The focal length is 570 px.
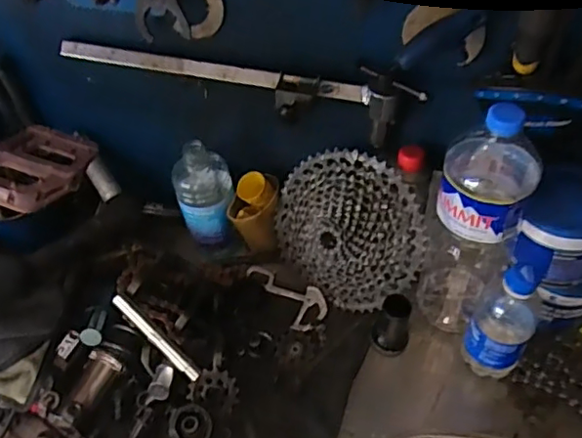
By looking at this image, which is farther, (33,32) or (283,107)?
(33,32)

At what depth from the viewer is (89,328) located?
64.6 centimetres

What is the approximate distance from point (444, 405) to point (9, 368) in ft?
1.567

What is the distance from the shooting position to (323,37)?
0.604m

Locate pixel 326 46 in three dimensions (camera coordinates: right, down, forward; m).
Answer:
(0.038, -0.182, 0.608)

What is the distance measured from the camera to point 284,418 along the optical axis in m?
0.630

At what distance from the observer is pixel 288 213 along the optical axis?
725mm

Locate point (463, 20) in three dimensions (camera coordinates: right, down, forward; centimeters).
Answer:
(15.6, -18.0, 51.9)

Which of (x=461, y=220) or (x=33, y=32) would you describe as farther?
(x=33, y=32)

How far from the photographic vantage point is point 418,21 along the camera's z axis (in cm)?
55.1

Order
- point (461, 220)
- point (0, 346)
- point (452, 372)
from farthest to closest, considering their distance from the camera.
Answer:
point (452, 372) → point (0, 346) → point (461, 220)

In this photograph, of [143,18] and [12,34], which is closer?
[143,18]

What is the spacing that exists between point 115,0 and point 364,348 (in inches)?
18.98

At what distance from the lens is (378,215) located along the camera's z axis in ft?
2.139

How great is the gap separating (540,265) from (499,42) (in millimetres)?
229

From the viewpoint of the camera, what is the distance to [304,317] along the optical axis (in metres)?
0.708

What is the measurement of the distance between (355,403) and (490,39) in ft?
1.337

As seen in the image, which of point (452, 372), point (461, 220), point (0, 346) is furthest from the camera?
point (452, 372)

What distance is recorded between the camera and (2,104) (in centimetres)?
77.4

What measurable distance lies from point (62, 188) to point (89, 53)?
23.0cm

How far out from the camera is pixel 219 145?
28.76 inches

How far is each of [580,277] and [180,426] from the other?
17.86 inches

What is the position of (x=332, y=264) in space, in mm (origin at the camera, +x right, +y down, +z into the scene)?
(49, 54, 681)
